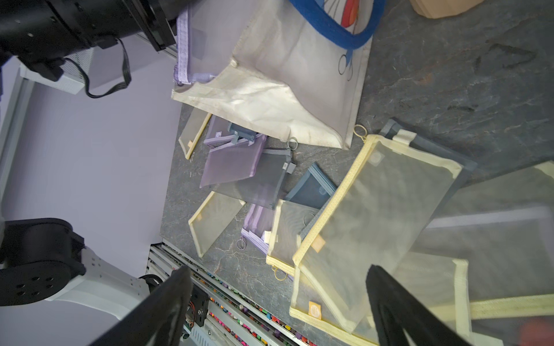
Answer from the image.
Question: sideways move needed to align with the orange tag at pixel (318, 243) (inches)? Reply in plain English.
Answer: Lining my fingers up with the orange tag at pixel (318, 243) takes a sideways move of 2.7 inches to the right.

Question: What's the left-right and up-down distance between where the gripper is pointing and the bag at pixel (285, 89) (inches)? Reply in plain English.
Answer: You point straight at the bag at pixel (285, 89) after moving 0.2 inches to the right and 2.6 inches up.

Question: Would the gripper still be short of the bag at pixel (285, 89) after advancing 3 inches in the direction it points? Yes or no?
Answer: yes

